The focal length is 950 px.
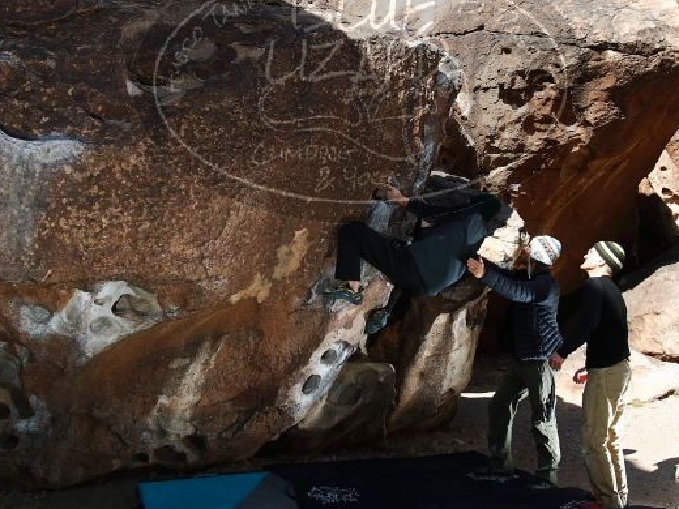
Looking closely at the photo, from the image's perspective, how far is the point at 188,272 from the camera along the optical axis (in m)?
3.82

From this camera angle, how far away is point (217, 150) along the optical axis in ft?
12.4

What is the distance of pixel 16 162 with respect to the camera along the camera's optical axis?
351 cm

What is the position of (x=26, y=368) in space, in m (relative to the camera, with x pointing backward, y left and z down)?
(-3.93, 1.27, 0.46)

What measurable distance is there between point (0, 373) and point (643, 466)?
334cm

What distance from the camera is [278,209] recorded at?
396 cm

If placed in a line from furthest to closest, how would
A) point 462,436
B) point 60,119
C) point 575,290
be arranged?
point 575,290 > point 462,436 > point 60,119

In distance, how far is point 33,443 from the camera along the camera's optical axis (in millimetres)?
4143

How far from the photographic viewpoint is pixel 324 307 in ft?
14.4

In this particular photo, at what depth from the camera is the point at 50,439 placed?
415 centimetres

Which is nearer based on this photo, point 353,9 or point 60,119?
point 60,119

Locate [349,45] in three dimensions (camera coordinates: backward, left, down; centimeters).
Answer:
(-407, -4, -90)

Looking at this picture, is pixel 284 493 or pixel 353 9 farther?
pixel 353 9

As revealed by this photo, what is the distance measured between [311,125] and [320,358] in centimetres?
116

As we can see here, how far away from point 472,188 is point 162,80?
2158 mm

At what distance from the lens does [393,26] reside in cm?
483

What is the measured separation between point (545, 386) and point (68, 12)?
107 inches

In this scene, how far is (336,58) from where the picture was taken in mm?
4045

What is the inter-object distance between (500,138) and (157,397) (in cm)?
307

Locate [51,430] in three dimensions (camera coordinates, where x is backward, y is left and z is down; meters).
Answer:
(-4.14, 1.23, 0.75)

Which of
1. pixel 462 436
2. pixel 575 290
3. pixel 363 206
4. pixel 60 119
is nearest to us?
pixel 60 119

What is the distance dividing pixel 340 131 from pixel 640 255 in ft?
18.3

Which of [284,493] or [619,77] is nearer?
[284,493]
